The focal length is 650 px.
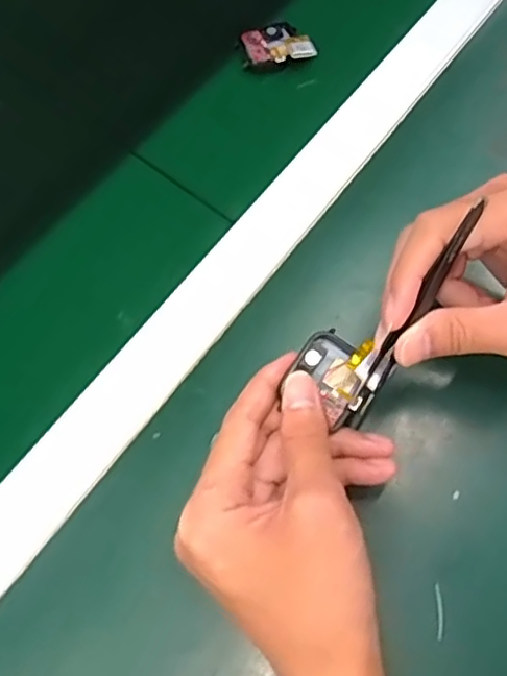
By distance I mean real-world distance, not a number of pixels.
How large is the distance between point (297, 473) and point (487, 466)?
123mm

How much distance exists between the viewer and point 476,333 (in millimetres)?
292

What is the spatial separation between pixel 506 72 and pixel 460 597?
0.330 m

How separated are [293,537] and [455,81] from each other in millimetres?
314

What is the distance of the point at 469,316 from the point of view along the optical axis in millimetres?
293

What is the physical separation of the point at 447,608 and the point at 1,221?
77.5 centimetres

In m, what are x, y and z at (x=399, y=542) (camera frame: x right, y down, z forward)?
(0.077, 0.100, 0.356)

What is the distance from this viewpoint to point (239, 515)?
29.5 centimetres

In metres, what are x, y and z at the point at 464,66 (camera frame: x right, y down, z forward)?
(0.151, -0.193, 0.421)

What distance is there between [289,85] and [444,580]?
0.338 meters

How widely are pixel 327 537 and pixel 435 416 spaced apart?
11.8 centimetres

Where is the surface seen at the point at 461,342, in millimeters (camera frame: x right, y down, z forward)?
(96, 1, 296)

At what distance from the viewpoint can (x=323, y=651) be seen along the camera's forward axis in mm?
284

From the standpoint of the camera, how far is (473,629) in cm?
34.2

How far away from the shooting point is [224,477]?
30.5 cm

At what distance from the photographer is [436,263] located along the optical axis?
28.4 centimetres

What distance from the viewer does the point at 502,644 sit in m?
0.340

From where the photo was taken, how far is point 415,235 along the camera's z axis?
287mm
